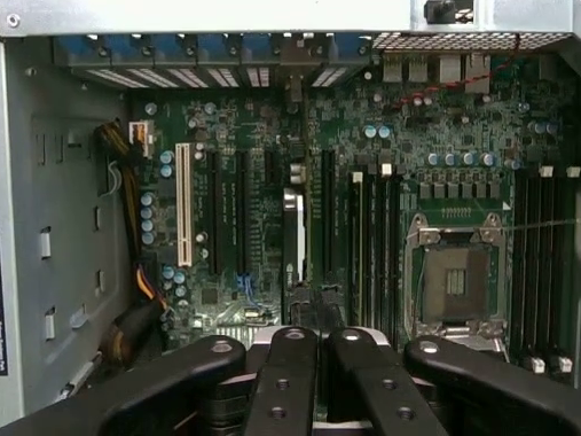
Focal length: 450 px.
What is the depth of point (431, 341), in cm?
10.6
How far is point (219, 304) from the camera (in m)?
0.331
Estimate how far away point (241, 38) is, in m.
0.210
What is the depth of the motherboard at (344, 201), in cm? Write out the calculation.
Actual size ≈ 27.6 cm
Edge pixels: (141, 202), (521, 201)
Size in the image = √((521 − 141)² + (202 − 201)²) = 380 px
Distance = focal length × actual size / size in the image = 450 × 27.6 / 380 = 32.7 cm
